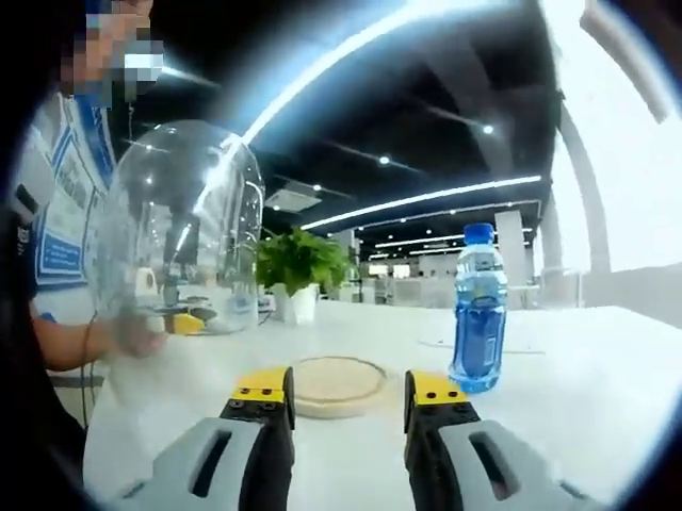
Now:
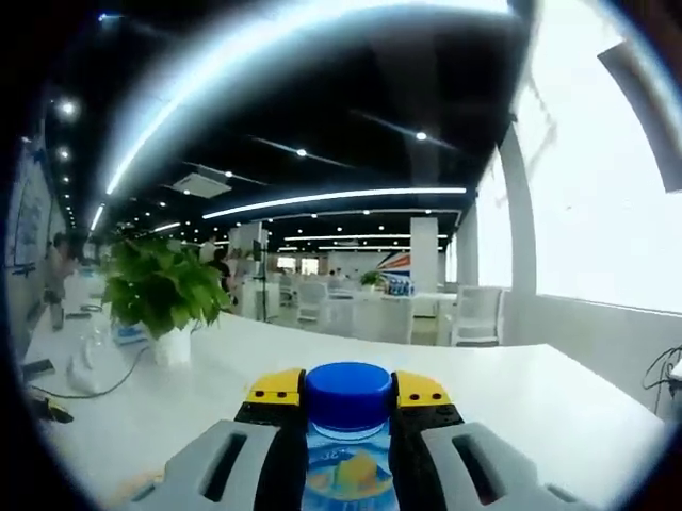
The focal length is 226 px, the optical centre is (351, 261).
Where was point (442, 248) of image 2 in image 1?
[529, 243]
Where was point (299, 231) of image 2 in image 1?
[390, 237]
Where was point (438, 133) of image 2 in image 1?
[502, 124]
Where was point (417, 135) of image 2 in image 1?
[483, 129]
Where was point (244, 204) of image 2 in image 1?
[334, 215]
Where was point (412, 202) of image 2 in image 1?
[493, 197]
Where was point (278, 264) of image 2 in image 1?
[370, 272]
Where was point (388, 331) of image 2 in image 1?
hidden
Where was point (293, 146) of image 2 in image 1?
[373, 153]
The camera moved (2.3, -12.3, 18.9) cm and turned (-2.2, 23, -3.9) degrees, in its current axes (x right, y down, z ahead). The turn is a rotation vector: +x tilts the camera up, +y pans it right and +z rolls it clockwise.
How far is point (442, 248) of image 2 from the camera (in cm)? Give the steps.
Match in image 1: (529, 243)
Lens distortion: too large to triangulate
Estimated depth ≈ 518.5 cm
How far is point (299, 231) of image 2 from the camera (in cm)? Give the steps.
Match in image 1: (390, 237)
Lens distortion: small
With the camera's turn undone = (390, 237) rotated by (2.2, -23, 3.9) degrees = (300, 227)
Parallax in y = 227 − 231 = -4 px, too small to triangulate
Estimated depth ≈ 507.9 cm
